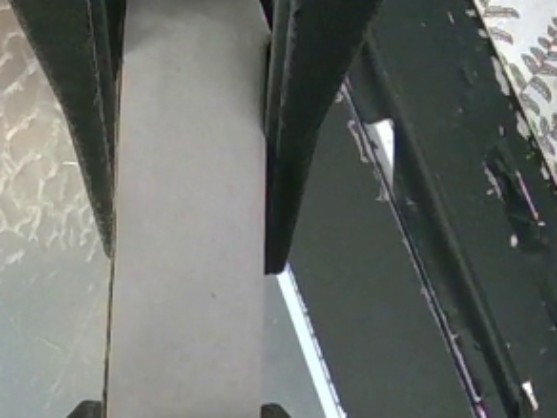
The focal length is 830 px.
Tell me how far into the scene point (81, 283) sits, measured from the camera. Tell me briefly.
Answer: Roughly 47.5 centimeters from the viewpoint.
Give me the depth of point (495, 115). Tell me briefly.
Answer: Around 34.3 centimeters.
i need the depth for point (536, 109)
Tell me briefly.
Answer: 33.4 centimeters.
